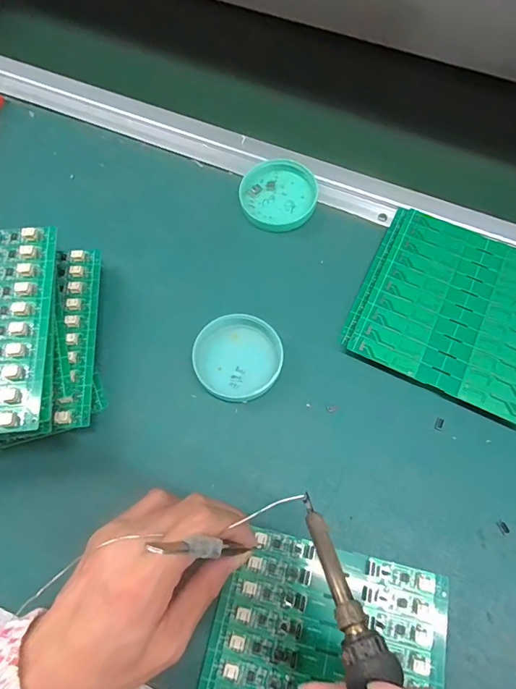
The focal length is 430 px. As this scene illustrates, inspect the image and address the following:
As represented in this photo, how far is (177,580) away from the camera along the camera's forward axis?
0.210 metres

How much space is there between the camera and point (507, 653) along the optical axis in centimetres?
25.5

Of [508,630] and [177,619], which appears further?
[508,630]

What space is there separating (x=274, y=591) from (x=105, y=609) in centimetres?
10.7

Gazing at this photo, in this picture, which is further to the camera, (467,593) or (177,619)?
(467,593)

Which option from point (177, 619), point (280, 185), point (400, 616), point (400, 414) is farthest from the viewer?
point (280, 185)

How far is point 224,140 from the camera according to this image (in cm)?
40.8

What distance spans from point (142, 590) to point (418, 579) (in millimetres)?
172

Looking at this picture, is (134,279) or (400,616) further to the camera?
(134,279)

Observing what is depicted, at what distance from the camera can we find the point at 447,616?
10.23 inches

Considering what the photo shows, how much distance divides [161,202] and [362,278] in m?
0.188

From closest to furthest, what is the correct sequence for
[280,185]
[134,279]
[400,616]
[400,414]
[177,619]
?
[177,619] < [400,616] < [400,414] < [134,279] < [280,185]

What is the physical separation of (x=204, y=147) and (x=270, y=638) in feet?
1.301

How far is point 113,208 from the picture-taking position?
1.248 feet

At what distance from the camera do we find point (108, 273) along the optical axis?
34.3 cm

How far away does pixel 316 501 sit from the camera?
28.8 centimetres

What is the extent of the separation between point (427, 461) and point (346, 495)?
6.2 centimetres

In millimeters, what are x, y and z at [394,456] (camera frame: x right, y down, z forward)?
(95, 78, 298)

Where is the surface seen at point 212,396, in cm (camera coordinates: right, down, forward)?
(-3.3, 3.8, 31.1)

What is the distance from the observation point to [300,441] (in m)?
0.301

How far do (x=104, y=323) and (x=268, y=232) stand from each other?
6.17 inches

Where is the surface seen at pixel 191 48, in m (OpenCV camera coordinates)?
(-0.110, -0.491, 0.711)

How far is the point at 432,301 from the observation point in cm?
33.0
